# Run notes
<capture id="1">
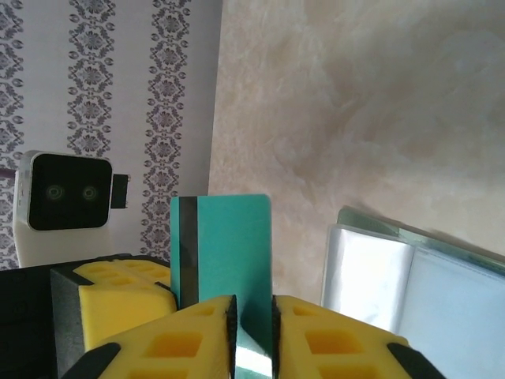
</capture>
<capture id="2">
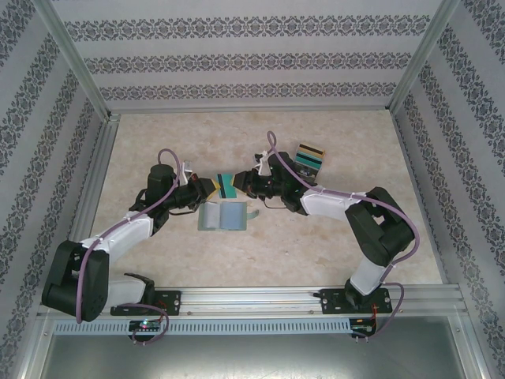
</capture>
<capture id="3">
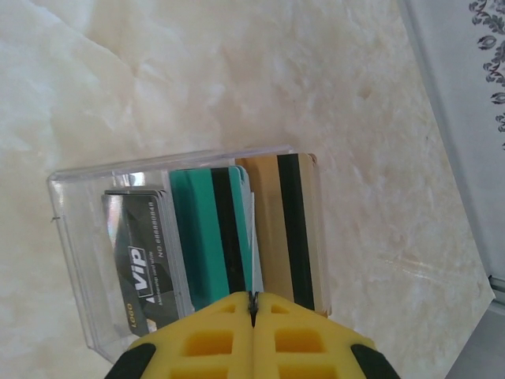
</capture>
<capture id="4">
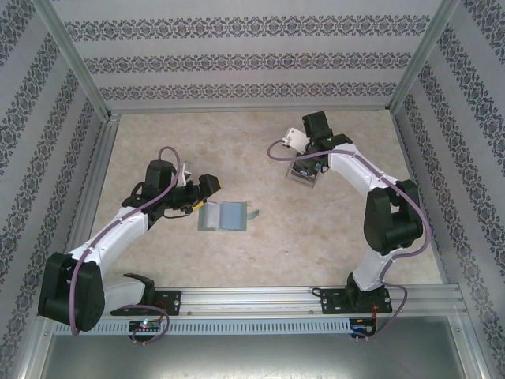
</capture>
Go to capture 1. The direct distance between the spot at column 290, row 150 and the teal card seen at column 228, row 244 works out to 24 cm.
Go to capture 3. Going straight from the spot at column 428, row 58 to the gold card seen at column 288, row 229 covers 28 cm.
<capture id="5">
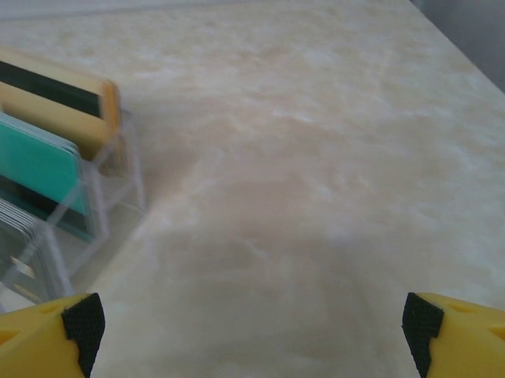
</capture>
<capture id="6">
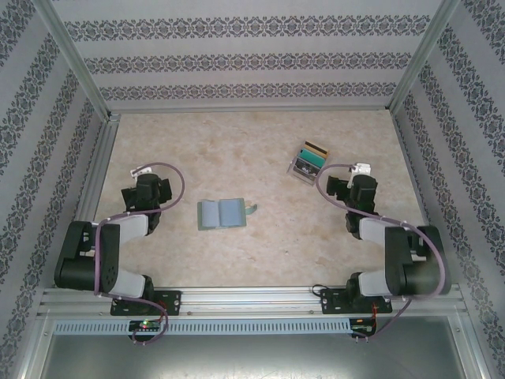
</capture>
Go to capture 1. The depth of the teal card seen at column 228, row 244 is 10 cm.
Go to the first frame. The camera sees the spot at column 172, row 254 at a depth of 12 cm.
